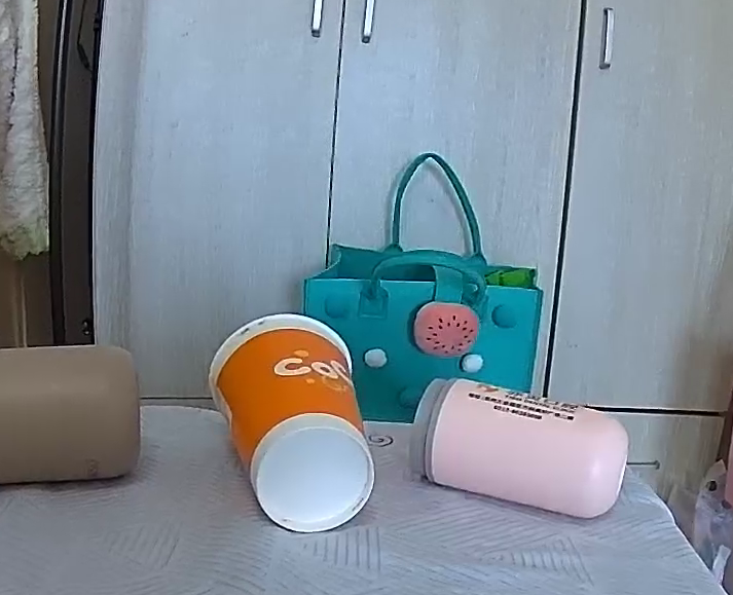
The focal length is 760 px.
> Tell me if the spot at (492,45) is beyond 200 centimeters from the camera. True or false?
False.
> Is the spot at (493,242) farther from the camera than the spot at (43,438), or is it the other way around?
The spot at (493,242).
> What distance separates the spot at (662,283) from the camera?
116.2 centimeters.
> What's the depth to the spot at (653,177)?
113.2 centimeters.
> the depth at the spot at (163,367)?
112.0 centimeters.
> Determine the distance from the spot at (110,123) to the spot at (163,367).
37.3 centimeters.
